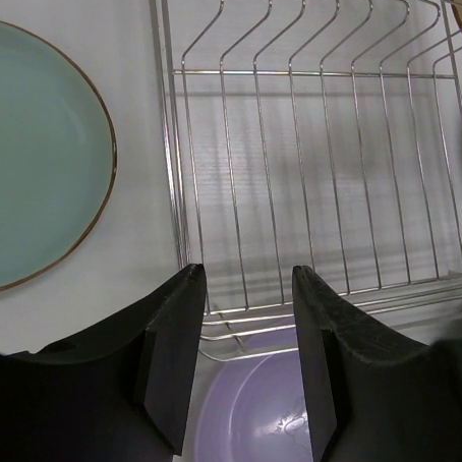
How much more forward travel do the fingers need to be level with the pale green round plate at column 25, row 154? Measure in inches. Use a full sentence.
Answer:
The forward offset of the pale green round plate at column 25, row 154 from the gripper's fingertips along the tool axis is 5.8 in.
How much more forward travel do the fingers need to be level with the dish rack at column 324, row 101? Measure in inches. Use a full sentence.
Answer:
The forward offset of the dish rack at column 324, row 101 from the gripper's fingertips along the tool axis is 9.5 in.
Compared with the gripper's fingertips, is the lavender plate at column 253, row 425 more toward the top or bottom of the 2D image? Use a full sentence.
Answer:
The lavender plate at column 253, row 425 is nearer the bottom of the 2D image than the gripper's fingertips.
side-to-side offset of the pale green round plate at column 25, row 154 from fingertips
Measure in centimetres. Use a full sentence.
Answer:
The lateral offset of the pale green round plate at column 25, row 154 from the gripper fingertips is 17.0 cm left.
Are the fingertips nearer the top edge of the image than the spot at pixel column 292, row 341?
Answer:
Yes.
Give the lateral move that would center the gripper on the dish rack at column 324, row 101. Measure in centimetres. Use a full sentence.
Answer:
Measured left/right from the fingertips, the dish rack at column 324, row 101 sits 6.4 cm right.
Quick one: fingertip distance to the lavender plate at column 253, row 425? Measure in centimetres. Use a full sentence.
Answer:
Right now, the lavender plate at column 253, row 425 is 21.9 cm from the gripper tips.
